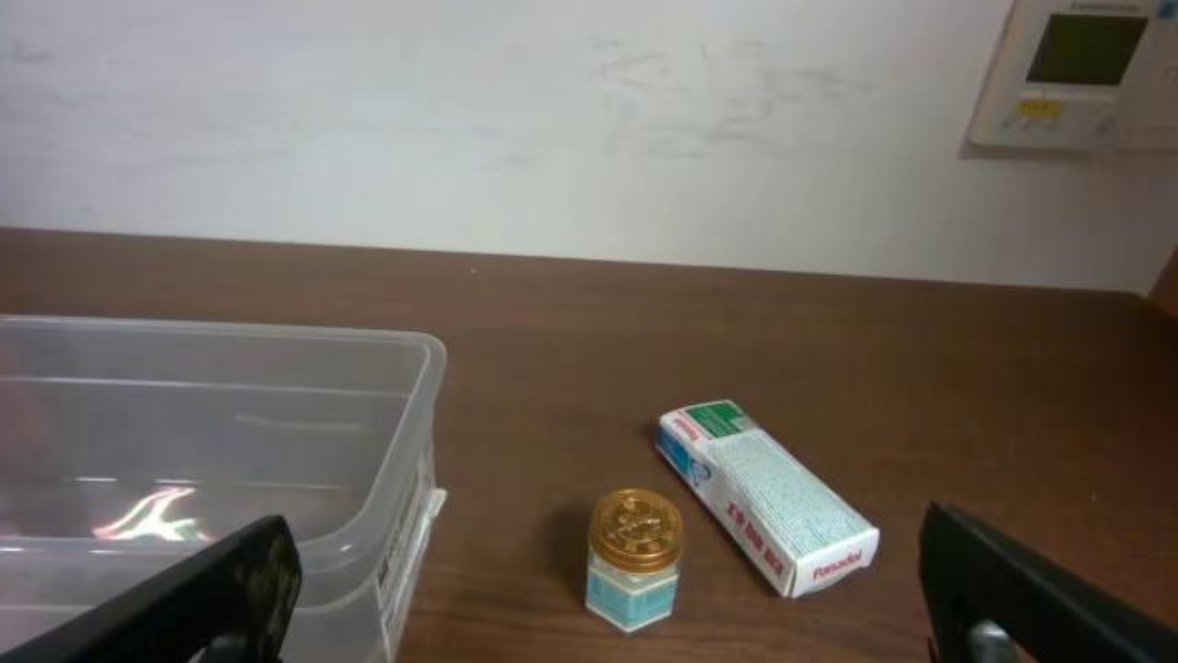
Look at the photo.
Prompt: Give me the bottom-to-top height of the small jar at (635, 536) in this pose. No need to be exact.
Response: 5 cm.

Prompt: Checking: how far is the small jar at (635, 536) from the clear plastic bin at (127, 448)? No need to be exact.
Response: 27 cm.

